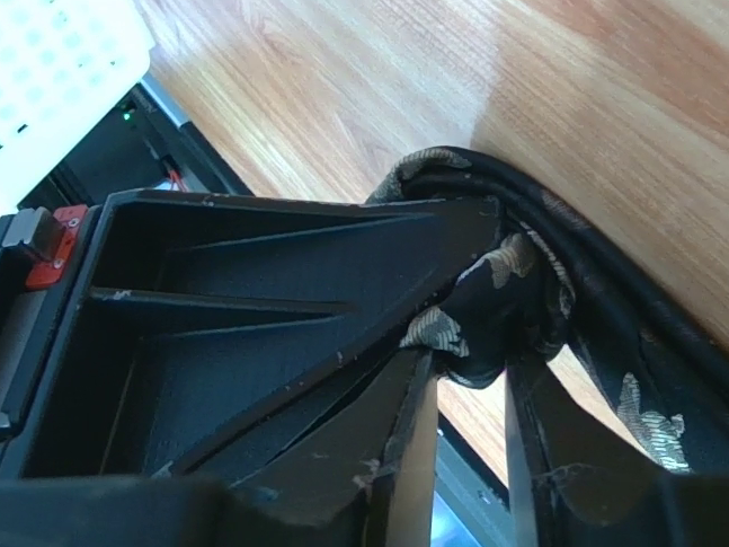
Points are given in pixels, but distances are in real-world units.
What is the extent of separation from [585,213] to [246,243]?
2.90 inches

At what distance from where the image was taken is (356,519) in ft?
0.205

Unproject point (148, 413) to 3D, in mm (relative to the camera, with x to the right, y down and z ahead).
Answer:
(-40, 26, 146)

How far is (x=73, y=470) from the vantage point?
0.137 meters

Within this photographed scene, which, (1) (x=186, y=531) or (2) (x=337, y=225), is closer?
(1) (x=186, y=531)

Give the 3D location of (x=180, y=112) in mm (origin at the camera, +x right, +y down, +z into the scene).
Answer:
(-107, -97, 457)

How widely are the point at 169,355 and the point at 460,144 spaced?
0.245 feet

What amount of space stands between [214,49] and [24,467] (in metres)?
0.202

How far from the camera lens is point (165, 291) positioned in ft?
0.533

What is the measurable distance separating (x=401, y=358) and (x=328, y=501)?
0.061 m

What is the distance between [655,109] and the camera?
9.8 cm

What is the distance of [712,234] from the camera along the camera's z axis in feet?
0.337

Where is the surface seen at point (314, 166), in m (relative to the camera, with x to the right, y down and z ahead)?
(-0.017, -0.039, 0.272)

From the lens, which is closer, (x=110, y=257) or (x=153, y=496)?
(x=153, y=496)

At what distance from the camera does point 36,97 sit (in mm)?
357

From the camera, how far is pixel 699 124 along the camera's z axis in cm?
9.2

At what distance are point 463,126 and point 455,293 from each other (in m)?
0.037

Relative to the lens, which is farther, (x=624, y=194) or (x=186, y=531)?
(x=624, y=194)

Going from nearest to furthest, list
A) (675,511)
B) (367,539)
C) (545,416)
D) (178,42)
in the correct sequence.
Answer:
(675,511), (367,539), (545,416), (178,42)

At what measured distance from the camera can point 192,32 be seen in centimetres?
31.0

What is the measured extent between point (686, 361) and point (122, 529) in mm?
110

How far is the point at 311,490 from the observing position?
75mm

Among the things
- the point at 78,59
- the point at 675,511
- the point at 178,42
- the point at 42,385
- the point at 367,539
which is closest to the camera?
the point at 675,511
